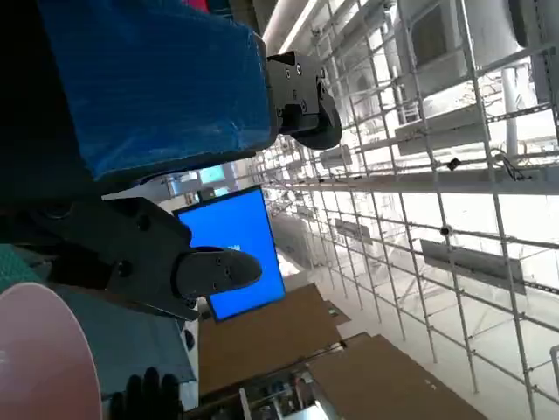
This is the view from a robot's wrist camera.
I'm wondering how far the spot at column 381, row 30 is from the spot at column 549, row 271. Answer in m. About 2.47 meters
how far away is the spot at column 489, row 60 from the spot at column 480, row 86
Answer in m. About 0.17 meters
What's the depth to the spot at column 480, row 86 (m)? About 2.42 meters
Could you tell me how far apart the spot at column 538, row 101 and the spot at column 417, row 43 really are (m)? About 1.11 meters
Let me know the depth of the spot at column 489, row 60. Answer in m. About 2.33 meters
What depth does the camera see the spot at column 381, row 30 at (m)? About 3.20 meters
